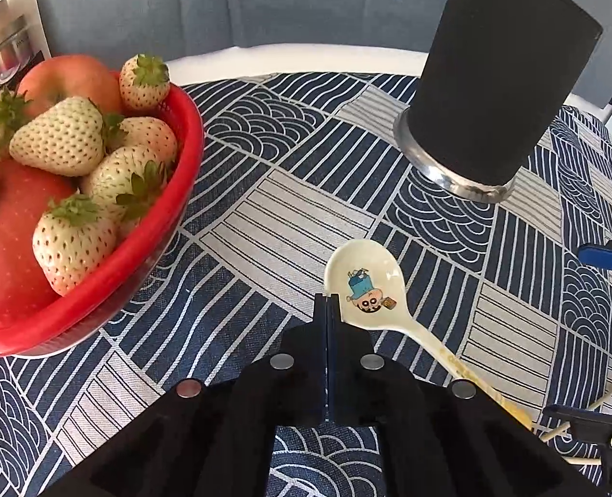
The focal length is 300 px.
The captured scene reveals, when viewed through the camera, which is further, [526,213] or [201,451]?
[526,213]

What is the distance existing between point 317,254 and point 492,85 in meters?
0.14

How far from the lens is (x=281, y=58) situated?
27.5cm

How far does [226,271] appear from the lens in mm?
149

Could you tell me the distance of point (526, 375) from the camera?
0.418 ft

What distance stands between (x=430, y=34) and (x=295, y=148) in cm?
28.9

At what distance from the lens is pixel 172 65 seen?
0.27 m

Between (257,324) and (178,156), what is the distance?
86mm

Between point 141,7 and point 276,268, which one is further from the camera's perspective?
point 141,7

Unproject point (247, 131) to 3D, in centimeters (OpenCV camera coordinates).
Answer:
(-4.5, -8.7, 20.8)

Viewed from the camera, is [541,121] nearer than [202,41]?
Yes

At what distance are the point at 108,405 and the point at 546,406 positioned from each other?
24.2 cm

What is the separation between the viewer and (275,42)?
0.924 ft

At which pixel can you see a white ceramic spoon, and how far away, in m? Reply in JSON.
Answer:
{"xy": [367, 286], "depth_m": 0.147}

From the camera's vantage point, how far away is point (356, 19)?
10.61 inches

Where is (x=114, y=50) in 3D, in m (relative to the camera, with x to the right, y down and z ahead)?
(-0.225, -0.218, 0.228)

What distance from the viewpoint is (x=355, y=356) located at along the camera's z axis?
88 mm

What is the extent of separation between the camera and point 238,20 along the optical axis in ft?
0.81
